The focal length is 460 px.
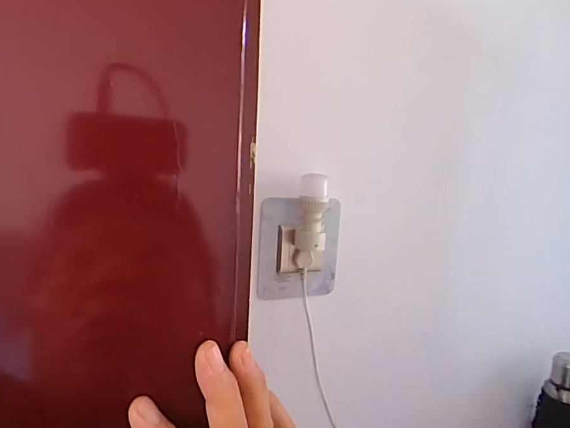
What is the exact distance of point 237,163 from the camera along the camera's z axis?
0.230 metres

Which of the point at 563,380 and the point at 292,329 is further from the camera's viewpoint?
the point at 563,380

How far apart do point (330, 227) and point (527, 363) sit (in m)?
0.845

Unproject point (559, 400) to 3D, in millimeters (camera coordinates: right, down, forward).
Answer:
(597, 406, 968)

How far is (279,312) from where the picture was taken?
78.7 cm

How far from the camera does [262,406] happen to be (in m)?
0.246

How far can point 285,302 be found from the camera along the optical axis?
78.7cm

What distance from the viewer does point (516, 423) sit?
41.74 inches

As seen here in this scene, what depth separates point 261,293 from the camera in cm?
78.4

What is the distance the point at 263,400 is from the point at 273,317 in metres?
0.546

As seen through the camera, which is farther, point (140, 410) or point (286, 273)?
point (286, 273)

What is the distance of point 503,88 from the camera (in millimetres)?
612

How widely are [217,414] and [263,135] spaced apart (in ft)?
1.924

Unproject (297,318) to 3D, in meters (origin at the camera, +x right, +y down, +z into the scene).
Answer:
(0.021, 0.180, 0.793)

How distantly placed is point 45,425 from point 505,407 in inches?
40.63

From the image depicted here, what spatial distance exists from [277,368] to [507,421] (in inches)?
25.56

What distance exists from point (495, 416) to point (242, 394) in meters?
1.061

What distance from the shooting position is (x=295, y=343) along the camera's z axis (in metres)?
0.793

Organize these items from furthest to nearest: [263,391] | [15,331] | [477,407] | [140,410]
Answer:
[477,407] → [15,331] → [263,391] → [140,410]

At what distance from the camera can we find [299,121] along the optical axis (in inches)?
30.03

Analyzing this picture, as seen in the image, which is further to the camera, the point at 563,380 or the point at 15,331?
the point at 563,380

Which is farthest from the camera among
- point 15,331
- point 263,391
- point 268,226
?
point 268,226

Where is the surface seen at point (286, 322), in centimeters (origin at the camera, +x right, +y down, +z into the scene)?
(0.4, 18.5, 79.0)
